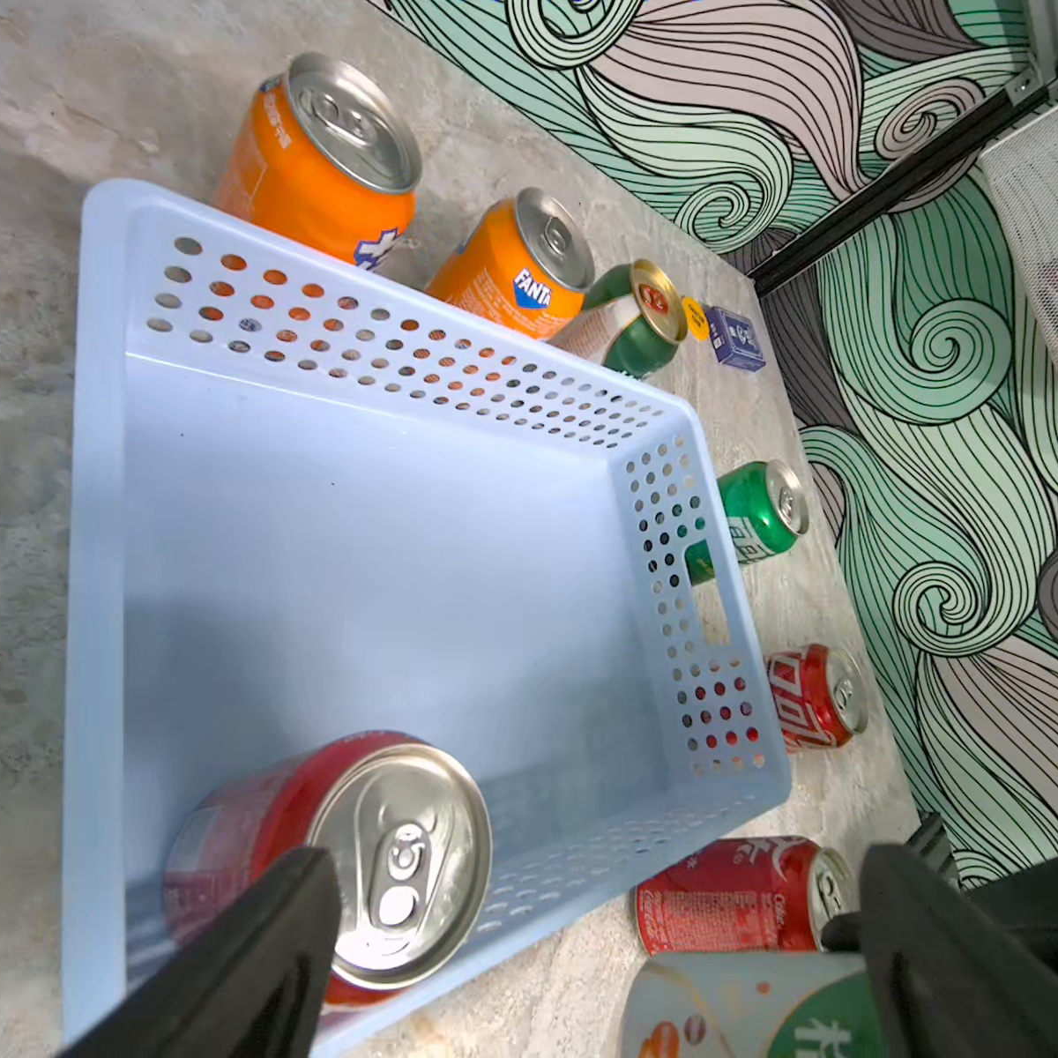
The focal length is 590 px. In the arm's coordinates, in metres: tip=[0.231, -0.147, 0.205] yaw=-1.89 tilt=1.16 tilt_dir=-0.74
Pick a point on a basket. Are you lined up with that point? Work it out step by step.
Basket: pixel (392, 512)
Going straight down, the gripper lands at: (366, 887)
Gap right in the image ≈ 0.030 m
Gap up in the image ≈ 0.165 m
Image right, in the arm's axes = (cos(yaw), sin(yaw)) = (cos(-1.89), sin(-1.89)) = (-0.314, -0.949)
Image up, in the arm's axes = (-sin(yaw), cos(yaw)) = (0.949, -0.314)
Move = gap right · image right + gap up · image up = 0.030 · (-0.314, -0.949) + 0.165 · (0.949, -0.314) = (0.147, -0.080) m
New position = tip + move = (0.231, -0.147) + (0.147, -0.080) = (0.378, -0.227) m
Distance to move = √(0.147² + (-0.080)²) = 0.167 m
Lined up (within 0.02 m)? 0.167 ≥ 0.02, so no
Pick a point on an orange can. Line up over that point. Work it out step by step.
Orange can: pixel (322, 174)
Going straight down, the gripper lands at: (366, 887)
Gap right in the image ≈ -0.061 m
Gap up in the image ≈ 0.217 m
Image right, in the arm's axes = (cos(yaw), sin(yaw)) = (cos(-1.89), sin(-1.89)) = (-0.314, -0.949)
Image up, in the arm's axes = (-sin(yaw), cos(yaw)) = (0.949, -0.314)
Move = gap right · image right + gap up · image up = -0.061 · (-0.314, -0.949) + 0.217 · (0.949, -0.314) = (0.225, -0.010) m
New position = tip + move = (0.231, -0.147) + (0.225, -0.010) = (0.456, -0.157) m
Distance to move = √(0.225² + (-0.010)²) = 0.225 m
Lined up to begin with (within 0.02 m)? 0.225 ≥ 0.02, so no
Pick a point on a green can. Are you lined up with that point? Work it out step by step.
Green can: pixel (628, 324)
Going straight down, the gripper lands at: (366, 887)
Gap right in the image ≈ 0.109 m
Gap up in the image ≈ 0.277 m
Image right, in the arm's axes = (cos(yaw), sin(yaw)) = (cos(-1.89), sin(-1.89)) = (-0.314, -0.949)
Image up, in the arm's axes = (-sin(yaw), cos(yaw)) = (0.949, -0.314)
Move = gap right · image right + gap up · image up = 0.109 · (-0.314, -0.949) + 0.277 · (0.949, -0.314) = (0.229, -0.190) m
New position = tip + move = (0.231, -0.147) + (0.229, -0.190) = (0.460, -0.337) m
Distance to move = √(0.229² + (-0.190)²) = 0.298 m
Lined up (within 0.02 m)? 0.298 ≥ 0.02, so no
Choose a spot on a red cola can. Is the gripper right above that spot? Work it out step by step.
Red cola can: pixel (751, 894)
Going straight down, the gripper lands at: (366, 887)
Gap right in the image ≈ 0.226 m
Gap up in the image ≈ 0.001 m
Image right, in the arm's axes = (cos(yaw), sin(yaw)) = (cos(-1.89), sin(-1.89)) = (-0.314, -0.949)
Image up, in the arm's axes = (-sin(yaw), cos(yaw)) = (0.949, -0.314)
Move = gap right · image right + gap up · image up = 0.226 · (-0.314, -0.949) + 0.001 · (0.949, -0.314) = (-0.070, -0.215) m
New position = tip + move = (0.231, -0.147) + (-0.070, -0.215) = (0.161, -0.362) m
Distance to move = √((-0.070)² + (-0.215)²) = 0.226 m
Lined up (within 0.02 m)? 0.226 ≥ 0.02, so no
